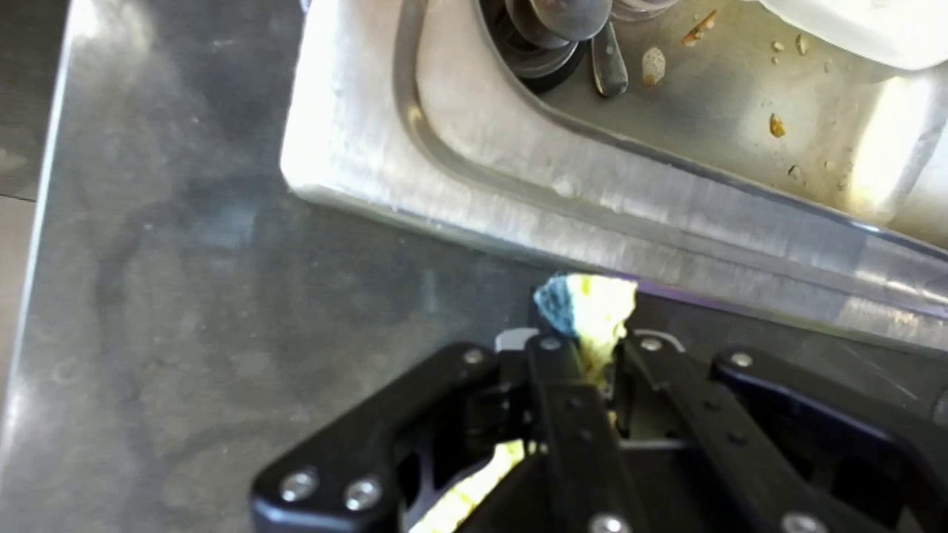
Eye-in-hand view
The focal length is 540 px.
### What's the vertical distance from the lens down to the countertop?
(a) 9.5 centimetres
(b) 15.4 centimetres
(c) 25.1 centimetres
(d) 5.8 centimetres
b

